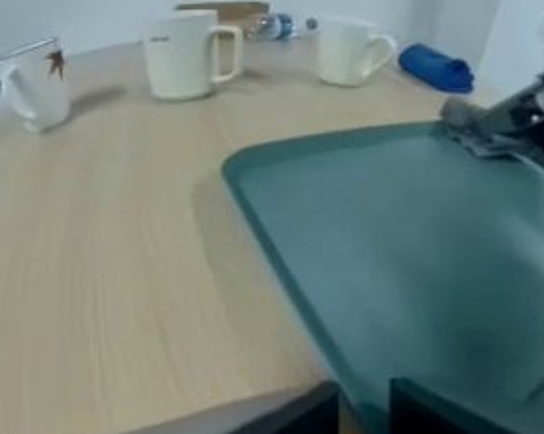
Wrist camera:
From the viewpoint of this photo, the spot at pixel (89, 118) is 0.336 m away.
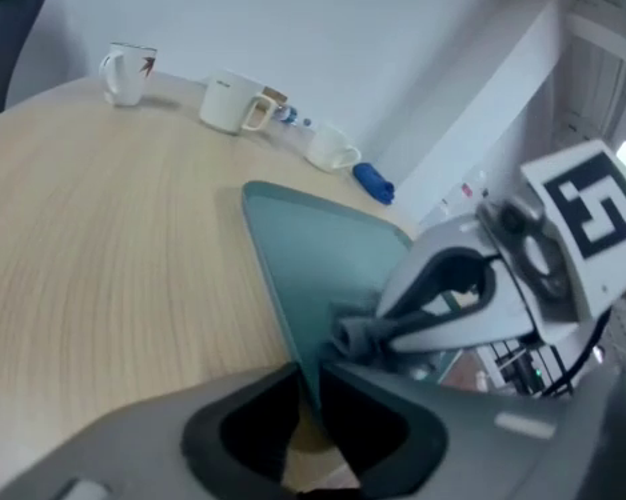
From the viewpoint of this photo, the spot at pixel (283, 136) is 0.494 m away.
